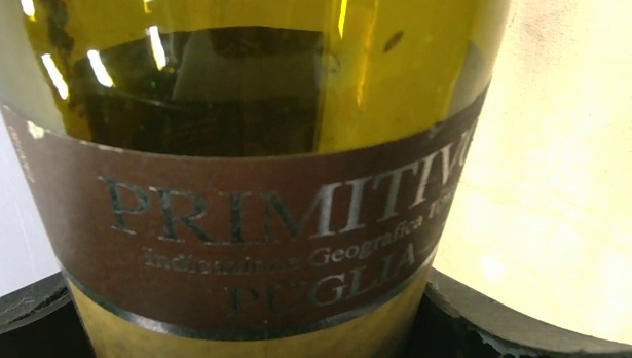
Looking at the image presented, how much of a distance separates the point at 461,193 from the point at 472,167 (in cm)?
2.1

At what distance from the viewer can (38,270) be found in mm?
605

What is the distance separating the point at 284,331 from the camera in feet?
0.20

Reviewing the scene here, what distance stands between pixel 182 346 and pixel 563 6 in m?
0.24

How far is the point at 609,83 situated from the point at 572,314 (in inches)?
5.02

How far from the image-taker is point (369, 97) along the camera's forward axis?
51mm

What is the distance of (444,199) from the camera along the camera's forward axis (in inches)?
2.61

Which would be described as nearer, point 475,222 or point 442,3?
point 442,3

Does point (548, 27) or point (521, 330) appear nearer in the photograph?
point (521, 330)

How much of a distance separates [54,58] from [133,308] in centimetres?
3.4

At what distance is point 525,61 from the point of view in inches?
9.56

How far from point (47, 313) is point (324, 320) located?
0.180 ft

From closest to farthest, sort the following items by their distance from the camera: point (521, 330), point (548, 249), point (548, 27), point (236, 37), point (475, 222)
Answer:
point (236, 37) → point (521, 330) → point (548, 27) → point (548, 249) → point (475, 222)

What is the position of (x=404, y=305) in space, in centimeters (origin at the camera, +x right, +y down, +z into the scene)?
(1.5, 2.1, 7.6)

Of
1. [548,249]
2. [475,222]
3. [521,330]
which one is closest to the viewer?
[521,330]

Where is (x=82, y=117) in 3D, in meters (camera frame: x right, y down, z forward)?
(-0.026, -0.007, 0.048)

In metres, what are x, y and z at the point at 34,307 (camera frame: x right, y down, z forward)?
(-0.055, 0.025, 0.081)

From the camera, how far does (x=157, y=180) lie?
4.9cm

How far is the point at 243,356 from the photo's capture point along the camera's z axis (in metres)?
0.06

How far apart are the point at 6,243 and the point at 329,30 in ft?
2.24

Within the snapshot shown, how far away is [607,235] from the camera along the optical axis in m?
0.23

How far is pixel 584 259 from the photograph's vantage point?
24.6 centimetres

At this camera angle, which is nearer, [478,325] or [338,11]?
[338,11]
